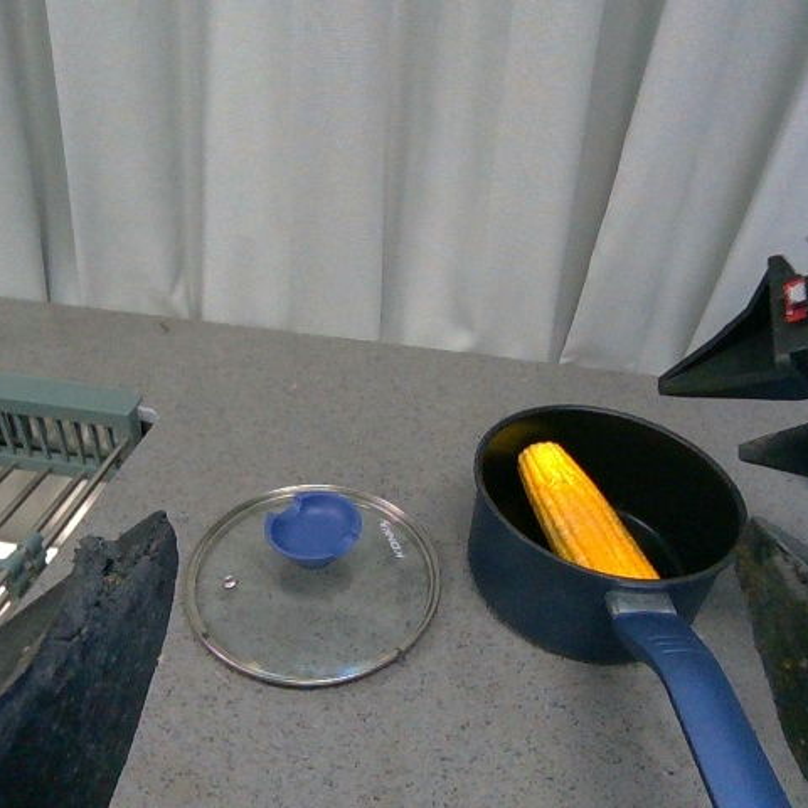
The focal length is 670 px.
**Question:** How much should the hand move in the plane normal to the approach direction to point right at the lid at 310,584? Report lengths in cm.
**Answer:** left: 6.3 centimetres, down: 25.6 centimetres

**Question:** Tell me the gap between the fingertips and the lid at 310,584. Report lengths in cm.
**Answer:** 36.5 centimetres

